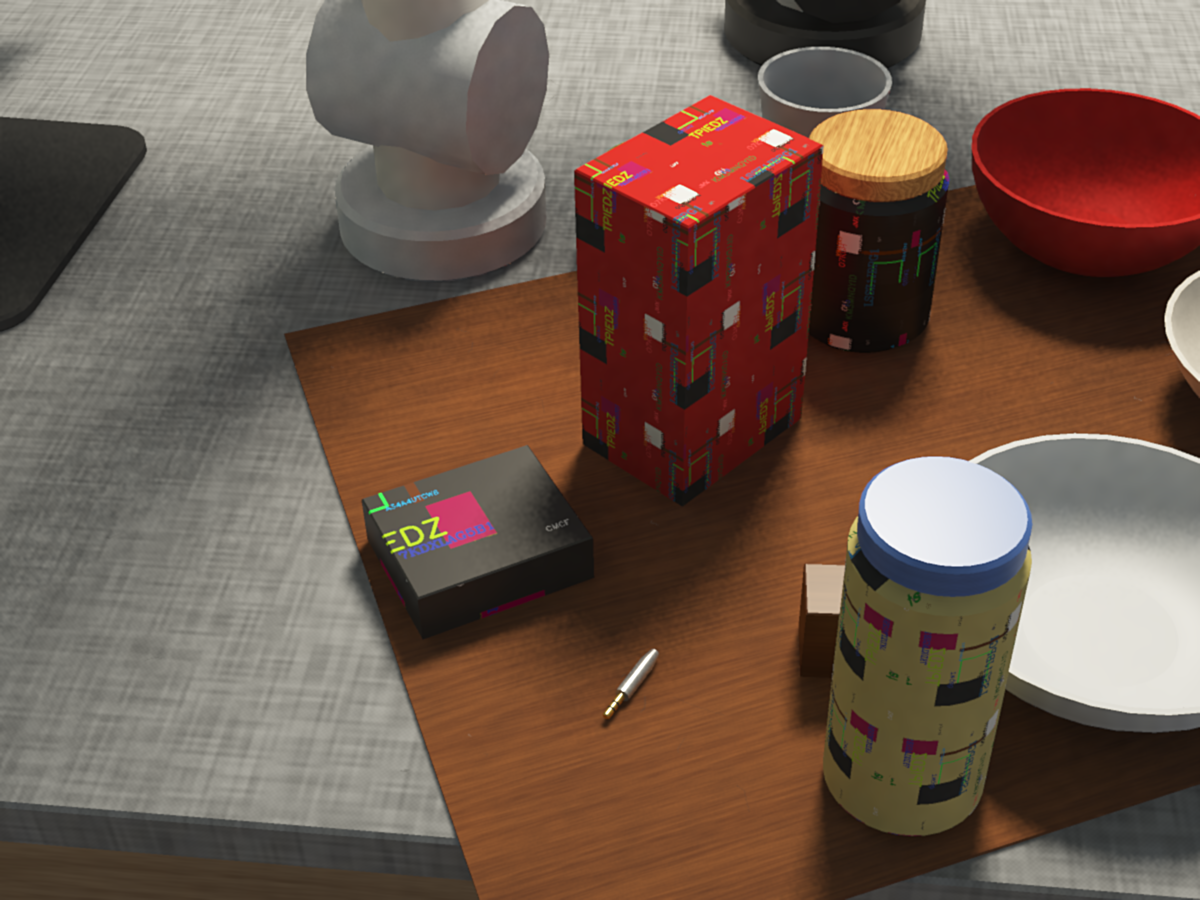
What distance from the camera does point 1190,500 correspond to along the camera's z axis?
76.6cm

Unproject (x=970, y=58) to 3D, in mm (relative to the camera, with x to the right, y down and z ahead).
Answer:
(259, -274, 1155)

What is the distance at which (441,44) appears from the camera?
88.4cm

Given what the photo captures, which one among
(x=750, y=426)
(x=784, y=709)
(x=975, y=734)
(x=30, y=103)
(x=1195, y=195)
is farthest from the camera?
(x=30, y=103)

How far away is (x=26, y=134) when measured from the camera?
1078mm

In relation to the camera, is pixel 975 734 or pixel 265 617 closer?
pixel 975 734

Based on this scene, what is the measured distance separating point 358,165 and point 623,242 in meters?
0.308

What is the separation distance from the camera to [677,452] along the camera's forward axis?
0.790 metres

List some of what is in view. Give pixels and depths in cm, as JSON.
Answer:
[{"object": "bowl", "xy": [1108, 580], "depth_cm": 76.3}, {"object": "jar", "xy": [925, 642], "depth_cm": 58.3}]

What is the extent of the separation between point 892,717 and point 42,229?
628 millimetres

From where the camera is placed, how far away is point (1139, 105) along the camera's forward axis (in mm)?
988

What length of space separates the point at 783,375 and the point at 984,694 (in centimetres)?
25.5

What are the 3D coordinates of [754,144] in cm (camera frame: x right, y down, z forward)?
(7.0, -13.9, 75.3)

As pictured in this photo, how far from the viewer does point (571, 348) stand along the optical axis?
0.909m

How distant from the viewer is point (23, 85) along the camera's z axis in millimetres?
1149

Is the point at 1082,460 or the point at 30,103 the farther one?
the point at 30,103

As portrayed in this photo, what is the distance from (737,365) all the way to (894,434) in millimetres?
111

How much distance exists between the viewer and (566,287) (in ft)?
3.124
